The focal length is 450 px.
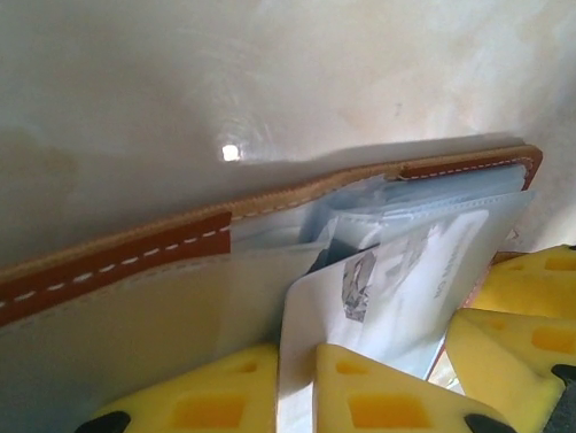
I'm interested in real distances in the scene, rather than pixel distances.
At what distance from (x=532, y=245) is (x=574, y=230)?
3.7 centimetres

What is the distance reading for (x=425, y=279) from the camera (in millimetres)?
109

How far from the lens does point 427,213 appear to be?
9.5 cm

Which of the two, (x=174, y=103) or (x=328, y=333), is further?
(x=328, y=333)

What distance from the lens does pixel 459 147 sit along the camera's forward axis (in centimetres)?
10.6

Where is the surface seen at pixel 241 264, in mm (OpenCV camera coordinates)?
(-8, 8, 77)

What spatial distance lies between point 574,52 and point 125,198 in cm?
11.4

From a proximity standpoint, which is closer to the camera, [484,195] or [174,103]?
[174,103]

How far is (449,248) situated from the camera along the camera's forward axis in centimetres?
10.8

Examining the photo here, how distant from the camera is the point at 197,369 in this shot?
0.079 meters

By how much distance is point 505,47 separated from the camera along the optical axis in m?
0.094

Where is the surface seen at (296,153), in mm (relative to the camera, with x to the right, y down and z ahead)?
(1, -11, 77)

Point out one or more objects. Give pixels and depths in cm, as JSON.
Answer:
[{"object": "pale credit card", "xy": [392, 279], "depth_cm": 10.0}]

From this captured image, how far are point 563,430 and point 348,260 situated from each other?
0.066 meters

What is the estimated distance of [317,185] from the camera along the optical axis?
0.267 ft

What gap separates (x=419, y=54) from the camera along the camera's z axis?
0.081m
